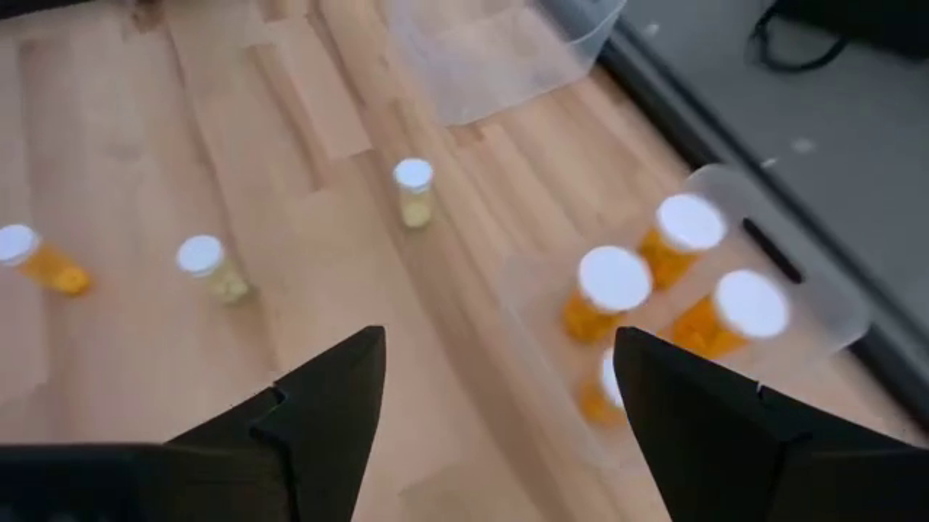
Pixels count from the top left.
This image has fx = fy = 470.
Query: If the bottle located at (31,255) were pushed toward the right edge of the photo, would it get horizontally farther from the white cap located at (614,276)?
Result: no
Query: Scanning the photo from its right edge to its left, does the centre come after or before the white cap located at (614,276)?
Result: after
Query: To centre the bottle located at (31,255) in the photo, should the bottle located at (31,255) be slid left or right, as seen from the camera?
Result: right
